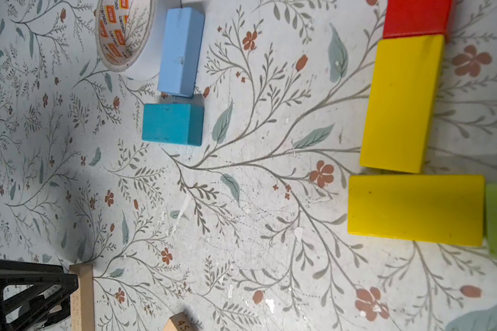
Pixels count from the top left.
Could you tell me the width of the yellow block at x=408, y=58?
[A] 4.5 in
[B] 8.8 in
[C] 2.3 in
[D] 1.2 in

D

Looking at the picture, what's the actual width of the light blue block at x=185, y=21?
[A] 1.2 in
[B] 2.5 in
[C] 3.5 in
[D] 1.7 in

A

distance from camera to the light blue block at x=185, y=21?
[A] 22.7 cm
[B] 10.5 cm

A

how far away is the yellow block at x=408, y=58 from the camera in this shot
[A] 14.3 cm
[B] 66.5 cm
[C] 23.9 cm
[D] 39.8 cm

A

